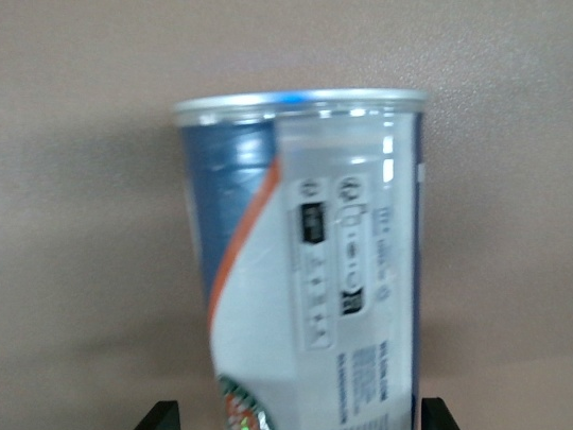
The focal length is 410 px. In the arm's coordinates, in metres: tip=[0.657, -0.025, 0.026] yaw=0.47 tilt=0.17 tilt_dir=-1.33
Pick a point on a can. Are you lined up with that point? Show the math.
Can: at (306, 288)
Where the gripper would land: (301, 406)
Offset right in the picture ≈ 0.006 m
Offset up in the picture ≈ 0.064 m
Picture right, in the arm's axes = (cos(yaw), sin(yaw)) = (cos(0.47), sin(0.47)) = (0.892, 0.453)
Picture up, in the arm's axes = (-sin(yaw), cos(yaw)) = (-0.453, 0.892)
Move = offset right × picture right + offset up × picture up = 0.006 × (0.892, 0.453) + 0.064 × (-0.453, 0.892) = (-0.024, 0.060) m
Goal = tip + move = (0.657, -0.025) + (-0.024, 0.060) = (0.633, 0.035) m
Distance to move = √((-0.024)² + 0.060²) = 0.065 m
Lined up (within 0.02 m)? 0.065 ≥ 0.02, so no
